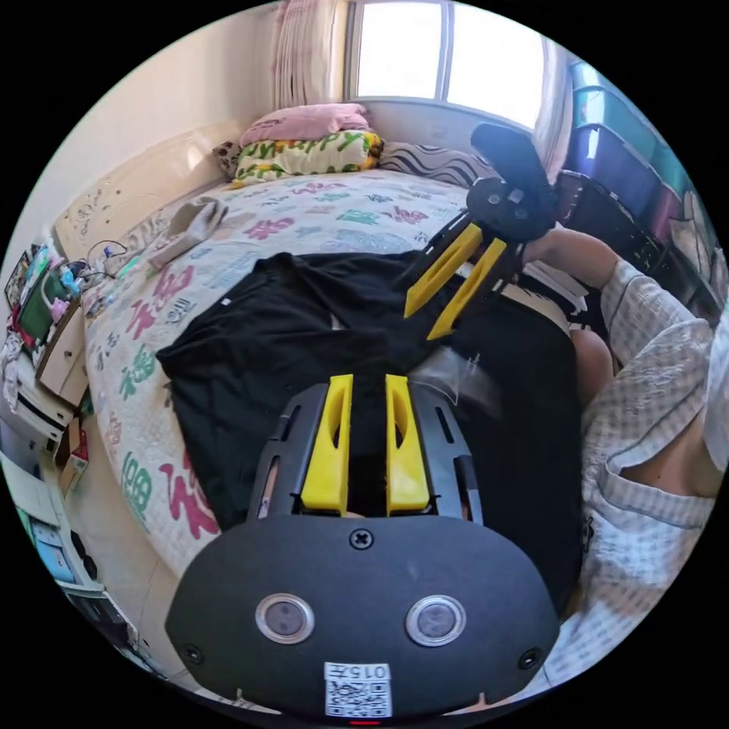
- farther one between point (519,424) and point (208,248): Point (208,248)
- camera depth of point (247,432): 214 mm
- sensor-to-point (488,369) distance: 267 mm
